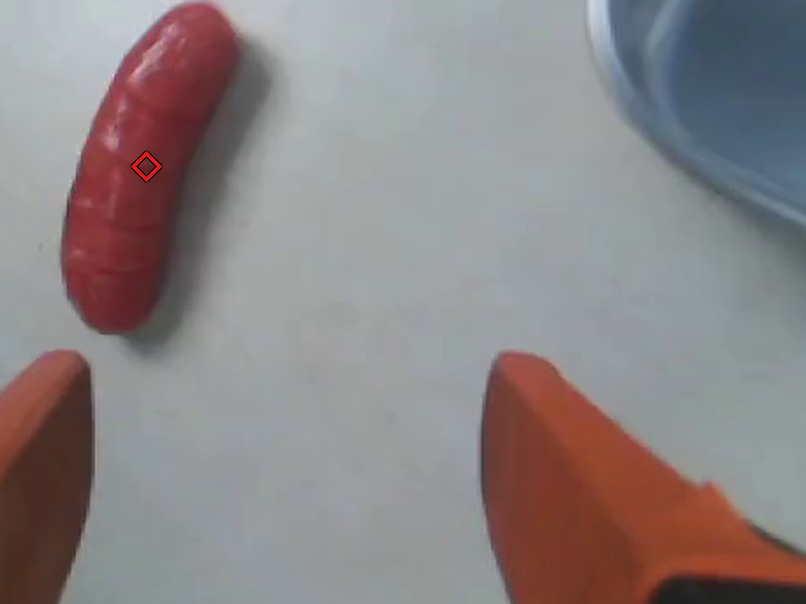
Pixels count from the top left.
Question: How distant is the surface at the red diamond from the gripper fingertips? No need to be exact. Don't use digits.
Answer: Twelve centimetres

